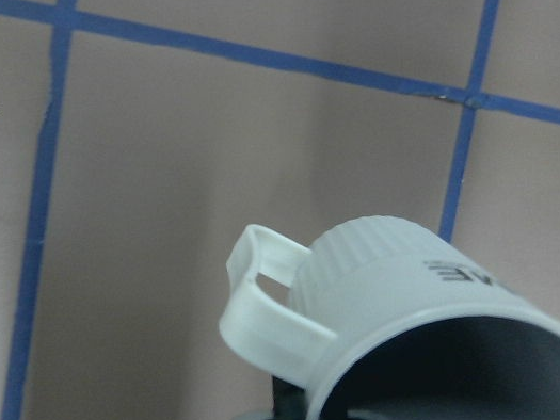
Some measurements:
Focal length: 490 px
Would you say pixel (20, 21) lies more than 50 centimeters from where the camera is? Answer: No.
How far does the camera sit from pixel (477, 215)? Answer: 0.323 meters.
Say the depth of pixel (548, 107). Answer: 0.329 meters.
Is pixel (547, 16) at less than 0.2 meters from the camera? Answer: No.
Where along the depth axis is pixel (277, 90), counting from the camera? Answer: 0.285 meters.
